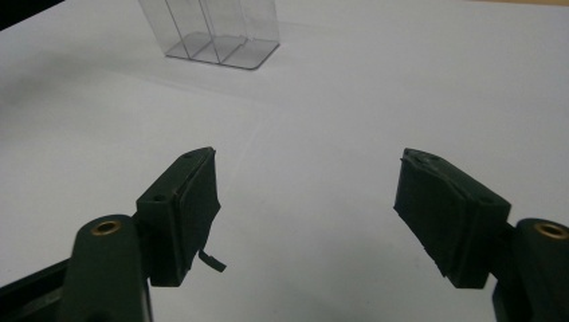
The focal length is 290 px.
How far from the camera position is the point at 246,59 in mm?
279

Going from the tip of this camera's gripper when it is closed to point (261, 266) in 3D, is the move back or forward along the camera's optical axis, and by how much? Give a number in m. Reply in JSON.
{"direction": "forward", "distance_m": 0.047}

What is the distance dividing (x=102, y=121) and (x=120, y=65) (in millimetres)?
103

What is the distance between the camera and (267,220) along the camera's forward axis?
17.7 centimetres

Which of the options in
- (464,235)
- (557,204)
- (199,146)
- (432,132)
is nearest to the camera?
(464,235)

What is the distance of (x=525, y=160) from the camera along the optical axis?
7.15 inches

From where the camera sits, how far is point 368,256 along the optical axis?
0.510 ft

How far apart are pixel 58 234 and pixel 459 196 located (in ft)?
0.748

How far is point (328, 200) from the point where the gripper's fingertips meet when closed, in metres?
0.074

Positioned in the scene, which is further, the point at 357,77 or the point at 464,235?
the point at 357,77

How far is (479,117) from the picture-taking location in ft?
0.688

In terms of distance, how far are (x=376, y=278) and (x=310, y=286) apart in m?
0.034

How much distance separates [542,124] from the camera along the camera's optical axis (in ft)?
0.651

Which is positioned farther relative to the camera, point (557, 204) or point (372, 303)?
point (557, 204)

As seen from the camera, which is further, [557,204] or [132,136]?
[132,136]

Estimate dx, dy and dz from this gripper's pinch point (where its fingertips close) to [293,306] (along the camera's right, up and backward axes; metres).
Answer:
(-0.004, -0.066, -0.031)

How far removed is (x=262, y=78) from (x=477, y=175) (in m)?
0.192

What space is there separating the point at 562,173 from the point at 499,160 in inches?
1.26

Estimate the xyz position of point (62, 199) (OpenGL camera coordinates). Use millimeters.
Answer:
(-160, -28, -209)

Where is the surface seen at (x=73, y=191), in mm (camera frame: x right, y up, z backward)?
(-155, -22, -213)

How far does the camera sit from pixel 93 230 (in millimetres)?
66

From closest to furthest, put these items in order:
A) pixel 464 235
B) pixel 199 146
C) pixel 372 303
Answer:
pixel 464 235, pixel 372 303, pixel 199 146

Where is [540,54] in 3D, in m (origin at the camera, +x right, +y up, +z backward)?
(0.219, 0.091, -0.248)

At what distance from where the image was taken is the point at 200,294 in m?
0.153

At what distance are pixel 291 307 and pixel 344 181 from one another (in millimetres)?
82

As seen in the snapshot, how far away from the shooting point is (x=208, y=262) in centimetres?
16.2

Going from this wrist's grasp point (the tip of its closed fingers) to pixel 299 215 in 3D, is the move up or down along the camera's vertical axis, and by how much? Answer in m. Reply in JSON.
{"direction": "down", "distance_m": 0.026}
